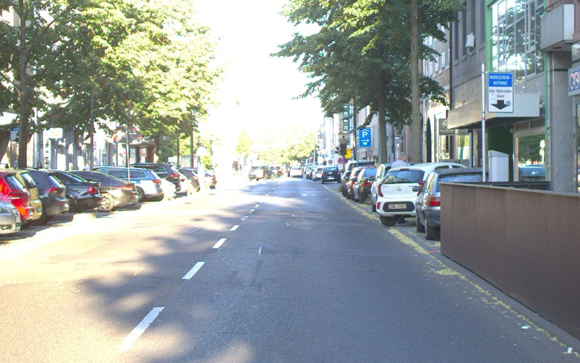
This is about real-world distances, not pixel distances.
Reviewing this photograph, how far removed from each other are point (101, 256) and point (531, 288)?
8916 millimetres

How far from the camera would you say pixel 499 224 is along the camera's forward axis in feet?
52.9

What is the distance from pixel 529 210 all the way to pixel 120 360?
598 cm

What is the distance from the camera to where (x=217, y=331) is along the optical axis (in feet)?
36.3

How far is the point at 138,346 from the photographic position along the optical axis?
33.2 feet

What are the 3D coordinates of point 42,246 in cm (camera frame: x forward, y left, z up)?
(2373, 467, -121)

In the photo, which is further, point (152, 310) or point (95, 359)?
point (152, 310)

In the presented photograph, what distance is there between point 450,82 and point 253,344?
4815 centimetres

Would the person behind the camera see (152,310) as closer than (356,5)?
Yes

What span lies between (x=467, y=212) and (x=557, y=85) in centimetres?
1480

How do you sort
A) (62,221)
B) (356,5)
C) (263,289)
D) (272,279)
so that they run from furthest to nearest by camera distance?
(356,5)
(62,221)
(272,279)
(263,289)

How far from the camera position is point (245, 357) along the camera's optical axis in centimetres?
979

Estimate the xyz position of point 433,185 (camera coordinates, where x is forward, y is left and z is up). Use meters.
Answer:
(26.91, -3.07, -0.10)

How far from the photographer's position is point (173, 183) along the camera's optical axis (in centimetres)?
5825

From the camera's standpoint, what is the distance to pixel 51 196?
30.8m

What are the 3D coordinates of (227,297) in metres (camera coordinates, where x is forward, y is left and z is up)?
(13.82, 0.69, -1.27)

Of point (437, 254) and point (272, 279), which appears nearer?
point (272, 279)

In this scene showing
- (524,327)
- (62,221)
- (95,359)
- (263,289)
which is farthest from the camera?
(62,221)

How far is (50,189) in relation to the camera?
3177 centimetres

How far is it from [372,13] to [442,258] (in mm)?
13561

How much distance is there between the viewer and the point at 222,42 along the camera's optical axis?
222 feet

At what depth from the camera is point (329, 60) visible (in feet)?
160

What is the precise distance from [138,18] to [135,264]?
17255 millimetres
